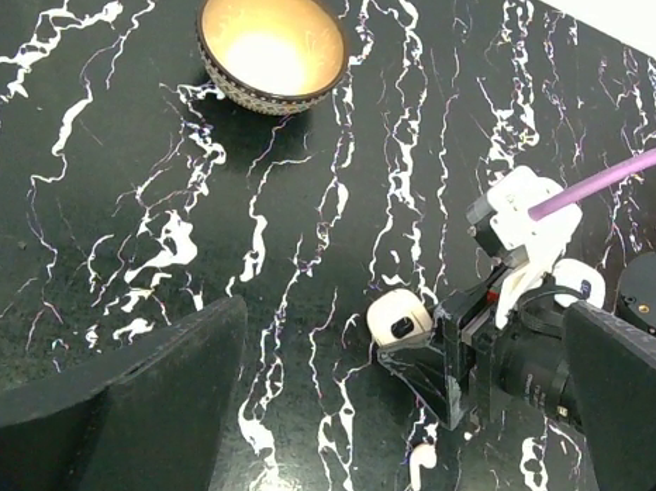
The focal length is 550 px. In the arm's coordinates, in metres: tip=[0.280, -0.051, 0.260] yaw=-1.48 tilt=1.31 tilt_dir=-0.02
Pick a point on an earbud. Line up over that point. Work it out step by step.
Earbud: pixel (423, 463)
Going straight down, the gripper lands at: (246, 409)
Gap right in the image ≈ 0.126 m
Gap up in the image ≈ -0.030 m
Image right, in the arm's axes = (cos(yaw), sin(yaw)) = (cos(-1.48), sin(-1.48)) = (0.091, -0.996)
Image up, in the arm's axes = (-sin(yaw), cos(yaw)) = (0.996, 0.091)
Move = gap right × image right + gap up × image up = 0.126 × (0.091, -0.996) + (-0.030) × (0.996, 0.091) = (-0.018, -0.128) m
Goal = tip + move = (0.280, -0.051) + (-0.018, -0.128) = (0.262, -0.179) m
Distance to move = √((-0.018)² + (-0.128)²) = 0.129 m
Lined up to begin with (within 0.02 m)? 0.129 ≥ 0.02, so no
